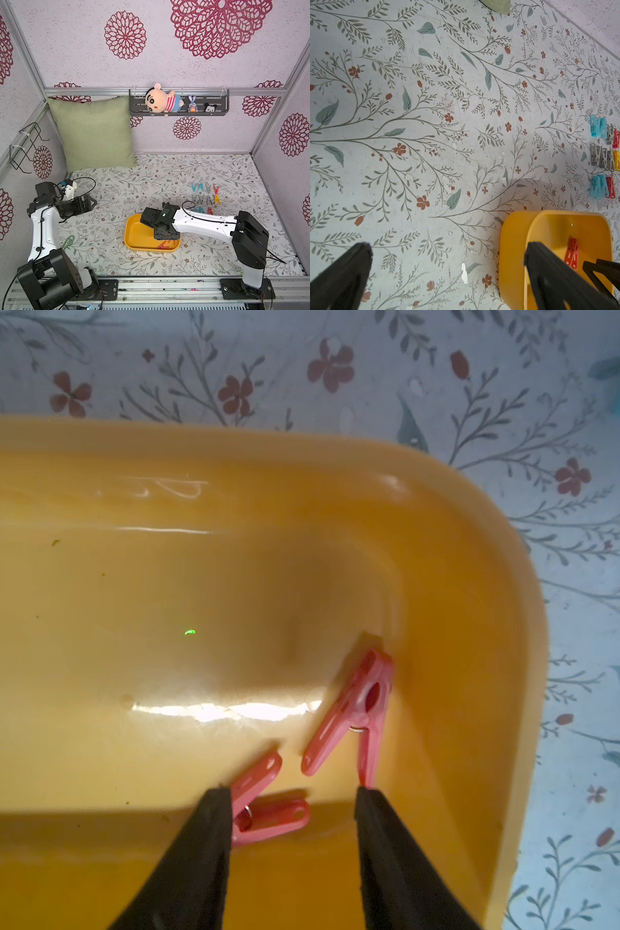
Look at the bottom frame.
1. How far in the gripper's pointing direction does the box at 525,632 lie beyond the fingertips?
0.3 in
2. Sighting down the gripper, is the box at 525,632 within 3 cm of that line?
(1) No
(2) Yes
1
